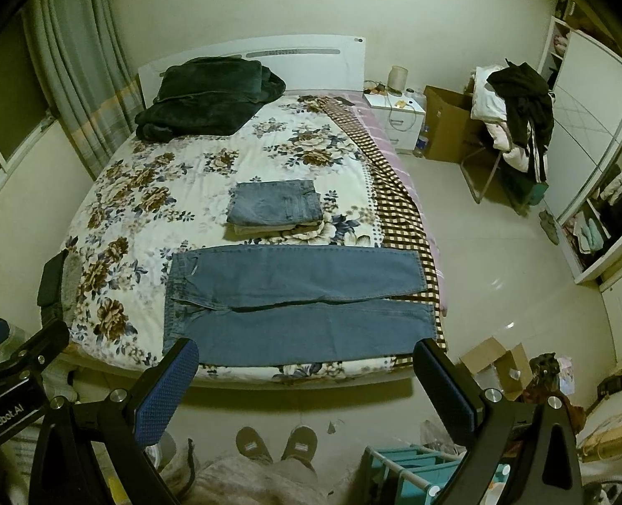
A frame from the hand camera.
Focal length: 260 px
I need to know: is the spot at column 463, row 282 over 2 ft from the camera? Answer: Yes
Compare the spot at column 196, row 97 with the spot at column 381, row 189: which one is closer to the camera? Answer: the spot at column 381, row 189
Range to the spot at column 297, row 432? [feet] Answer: It's roughly 2.9 ft from the lens.
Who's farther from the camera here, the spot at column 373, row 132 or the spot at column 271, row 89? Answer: The spot at column 271, row 89, by depth.
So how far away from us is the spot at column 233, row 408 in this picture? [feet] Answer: Approximately 3.0 ft.
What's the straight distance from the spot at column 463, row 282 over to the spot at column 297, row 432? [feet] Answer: Somewhere around 4.0 ft.
